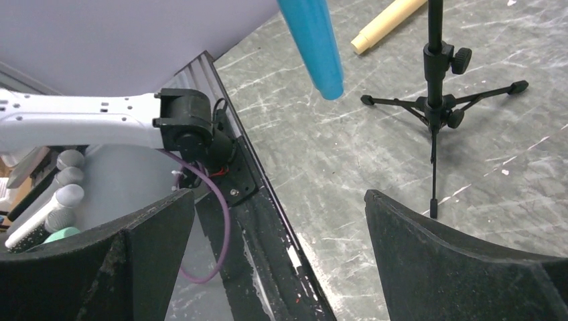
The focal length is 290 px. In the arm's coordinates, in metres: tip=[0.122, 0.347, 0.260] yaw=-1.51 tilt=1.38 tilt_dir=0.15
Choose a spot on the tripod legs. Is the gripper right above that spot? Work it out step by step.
Tripod legs: at (441, 110)
Spot straight below the gripper: (371, 262)
Error right in the picture ≈ 0.108 m
Error up in the picture ≈ 0.143 m
Picture right, in the arm's axes = (cos(yaw), sin(yaw)) = (cos(-1.51), sin(-1.51)) = (0.061, -0.998)
Picture up, in the arm's axes = (-sin(yaw), cos(yaw)) = (0.998, 0.061)
Move = error right × picture right + error up × picture up = 0.108 × (0.061, -0.998) + 0.143 × (0.998, 0.061) = (0.149, -0.099) m
Target = tip + move = (0.122, 0.347) + (0.149, -0.099) = (0.271, 0.248) m
Length of the move = √(0.149² + (-0.099)²) = 0.179 m
Lined up (within 0.02 m)? 0.179 ≥ 0.02, so no
